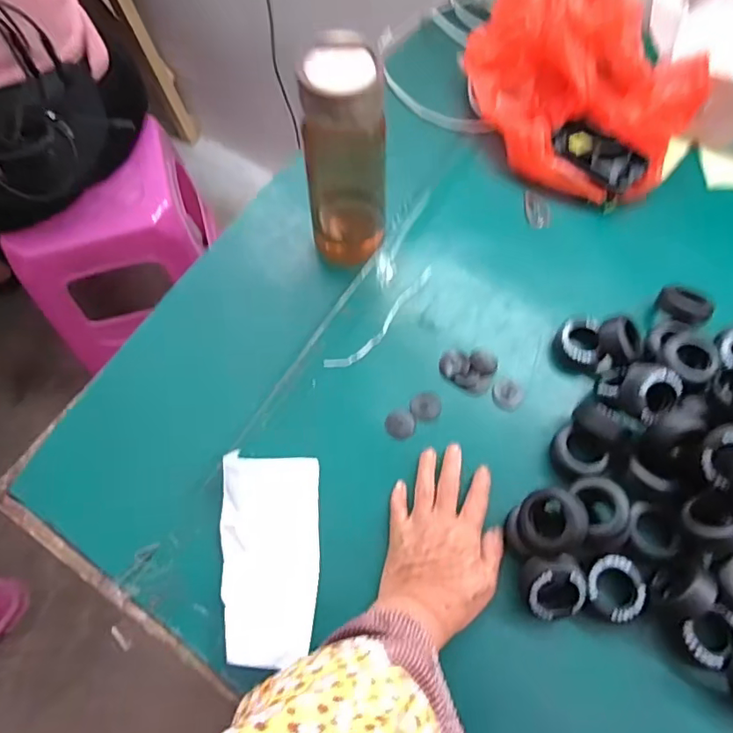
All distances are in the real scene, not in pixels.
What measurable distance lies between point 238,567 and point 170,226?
0.697 meters

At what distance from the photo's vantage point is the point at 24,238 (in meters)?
0.924

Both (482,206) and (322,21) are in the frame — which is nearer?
(482,206)

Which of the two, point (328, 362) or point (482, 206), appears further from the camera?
point (482, 206)

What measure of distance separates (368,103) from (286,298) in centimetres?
22.1

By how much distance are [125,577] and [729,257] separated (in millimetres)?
750

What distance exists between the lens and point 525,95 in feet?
2.082

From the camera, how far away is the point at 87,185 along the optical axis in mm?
895

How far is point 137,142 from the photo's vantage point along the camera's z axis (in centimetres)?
96.0

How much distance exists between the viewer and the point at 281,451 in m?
0.503

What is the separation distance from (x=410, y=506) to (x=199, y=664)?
0.686ft

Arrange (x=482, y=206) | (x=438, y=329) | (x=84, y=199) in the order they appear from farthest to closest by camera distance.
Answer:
1. (x=84, y=199)
2. (x=482, y=206)
3. (x=438, y=329)

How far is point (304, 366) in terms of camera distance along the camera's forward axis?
53.7 centimetres

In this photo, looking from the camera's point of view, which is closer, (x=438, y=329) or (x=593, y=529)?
(x=593, y=529)

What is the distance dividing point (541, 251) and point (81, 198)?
77.9cm

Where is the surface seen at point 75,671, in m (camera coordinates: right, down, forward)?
(-0.587, 0.613, 1.092)

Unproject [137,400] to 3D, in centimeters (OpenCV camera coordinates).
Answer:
(-21.9, 3.2, 51.4)

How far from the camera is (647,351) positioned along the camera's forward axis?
52.2cm

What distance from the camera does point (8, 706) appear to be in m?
1.089

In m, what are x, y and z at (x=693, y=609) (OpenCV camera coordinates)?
(0.248, 0.184, 0.416)

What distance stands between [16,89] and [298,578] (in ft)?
2.185

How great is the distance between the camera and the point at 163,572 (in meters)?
0.461

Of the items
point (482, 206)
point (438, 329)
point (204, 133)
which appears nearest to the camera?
point (438, 329)
